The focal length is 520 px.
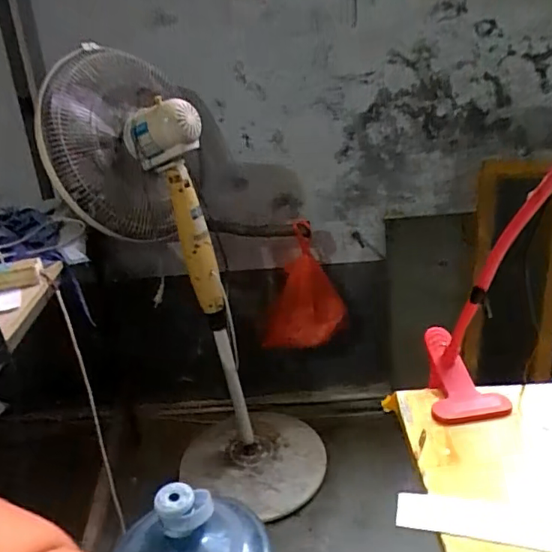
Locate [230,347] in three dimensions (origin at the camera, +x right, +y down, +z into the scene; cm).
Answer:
(-11.2, 17.7, 128.5)

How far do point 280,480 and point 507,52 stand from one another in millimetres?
1175

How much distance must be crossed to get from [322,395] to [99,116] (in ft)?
3.34

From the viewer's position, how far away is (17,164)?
134.3cm

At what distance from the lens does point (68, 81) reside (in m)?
1.10

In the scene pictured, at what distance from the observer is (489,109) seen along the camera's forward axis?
130.9 cm

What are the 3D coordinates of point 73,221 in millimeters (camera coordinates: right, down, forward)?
(-435, -117, 1116)

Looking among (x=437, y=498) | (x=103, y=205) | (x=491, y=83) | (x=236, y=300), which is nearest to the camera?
(x=437, y=498)

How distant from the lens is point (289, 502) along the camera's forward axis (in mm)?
1266

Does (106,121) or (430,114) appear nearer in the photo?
(106,121)

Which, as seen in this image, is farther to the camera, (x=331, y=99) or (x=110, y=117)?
(x=331, y=99)

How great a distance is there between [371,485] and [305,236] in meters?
0.66

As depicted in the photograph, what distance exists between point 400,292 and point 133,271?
785 millimetres

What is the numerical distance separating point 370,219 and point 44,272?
863mm

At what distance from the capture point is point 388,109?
1.33 m

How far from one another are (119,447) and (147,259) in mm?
608

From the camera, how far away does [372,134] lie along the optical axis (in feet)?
4.46

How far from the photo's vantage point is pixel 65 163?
1056 millimetres

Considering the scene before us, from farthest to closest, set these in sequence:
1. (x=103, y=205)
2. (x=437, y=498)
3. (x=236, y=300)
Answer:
(x=236, y=300) > (x=103, y=205) > (x=437, y=498)

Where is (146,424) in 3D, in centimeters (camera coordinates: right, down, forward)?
(-40.7, 46.8, 163.5)

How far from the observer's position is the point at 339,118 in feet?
4.62

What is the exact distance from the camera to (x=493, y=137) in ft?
4.39
